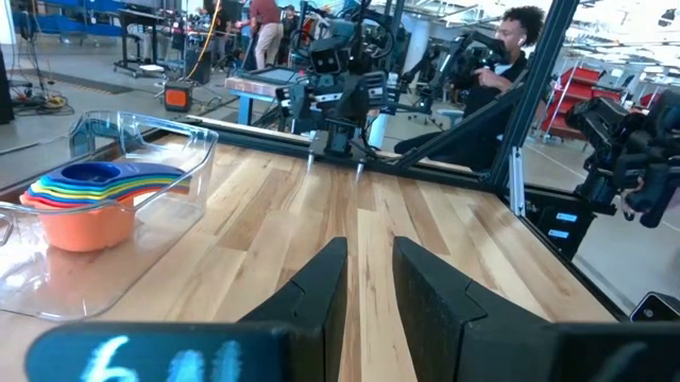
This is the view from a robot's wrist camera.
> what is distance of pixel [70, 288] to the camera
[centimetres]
30.4 centimetres, roughly.
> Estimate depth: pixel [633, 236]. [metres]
I'd estimate 3.197 metres.
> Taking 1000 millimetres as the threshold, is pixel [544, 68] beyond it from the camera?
no
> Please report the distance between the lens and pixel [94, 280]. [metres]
0.318 metres from the camera.
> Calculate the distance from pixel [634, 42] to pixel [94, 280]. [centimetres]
Approximately 484.2 centimetres.
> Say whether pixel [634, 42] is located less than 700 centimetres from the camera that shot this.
yes
